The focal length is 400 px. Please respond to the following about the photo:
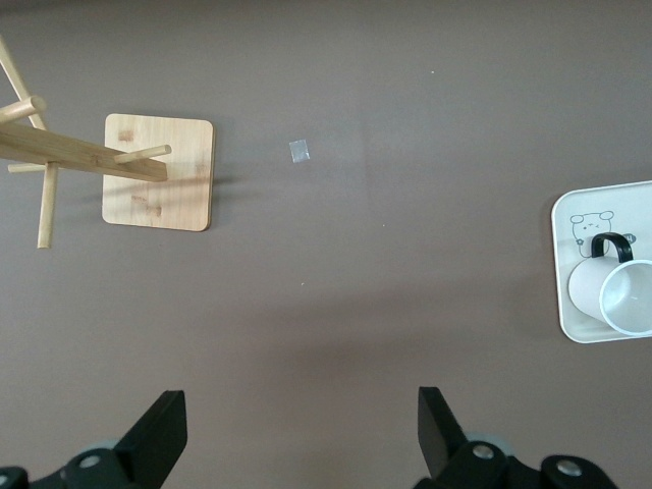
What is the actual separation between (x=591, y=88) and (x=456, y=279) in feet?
1.052

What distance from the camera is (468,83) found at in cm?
54.8

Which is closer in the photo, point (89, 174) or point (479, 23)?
point (479, 23)

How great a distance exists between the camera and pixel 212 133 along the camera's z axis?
0.566 meters

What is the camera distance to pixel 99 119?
0.581m

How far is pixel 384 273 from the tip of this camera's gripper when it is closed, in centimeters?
42.1

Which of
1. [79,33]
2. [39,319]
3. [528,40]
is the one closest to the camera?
[528,40]

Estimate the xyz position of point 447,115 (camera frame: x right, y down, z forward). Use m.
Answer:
(0.166, -0.187, 0.552)

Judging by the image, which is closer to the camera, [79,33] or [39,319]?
[79,33]

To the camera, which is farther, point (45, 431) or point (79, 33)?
point (45, 431)

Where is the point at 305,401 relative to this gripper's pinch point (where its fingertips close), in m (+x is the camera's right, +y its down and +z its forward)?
(-0.026, 0.169, 0.431)

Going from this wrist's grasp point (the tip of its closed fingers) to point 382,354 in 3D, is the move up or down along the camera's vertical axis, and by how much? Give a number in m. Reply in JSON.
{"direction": "down", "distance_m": 0.093}

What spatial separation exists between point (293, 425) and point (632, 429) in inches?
19.51

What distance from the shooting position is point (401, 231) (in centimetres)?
56.9

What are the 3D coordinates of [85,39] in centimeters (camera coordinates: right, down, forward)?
(-35.8, -30.7, 57.3)

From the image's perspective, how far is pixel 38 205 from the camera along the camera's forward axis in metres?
0.597

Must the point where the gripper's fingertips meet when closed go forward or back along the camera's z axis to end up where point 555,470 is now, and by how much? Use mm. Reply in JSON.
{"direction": "back", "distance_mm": 69}

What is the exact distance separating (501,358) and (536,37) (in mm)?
453

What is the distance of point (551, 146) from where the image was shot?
21.56 inches

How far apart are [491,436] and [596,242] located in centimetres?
31.7

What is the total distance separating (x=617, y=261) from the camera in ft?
1.655

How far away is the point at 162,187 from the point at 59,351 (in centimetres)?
31.0

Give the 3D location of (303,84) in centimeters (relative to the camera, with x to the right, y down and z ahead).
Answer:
(-3.7, -23.5, 56.1)

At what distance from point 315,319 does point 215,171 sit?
262mm

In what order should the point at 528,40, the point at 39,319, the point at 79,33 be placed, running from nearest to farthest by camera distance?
1. the point at 528,40
2. the point at 79,33
3. the point at 39,319

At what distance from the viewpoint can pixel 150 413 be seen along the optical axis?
130 mm

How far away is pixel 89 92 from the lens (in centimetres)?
57.9
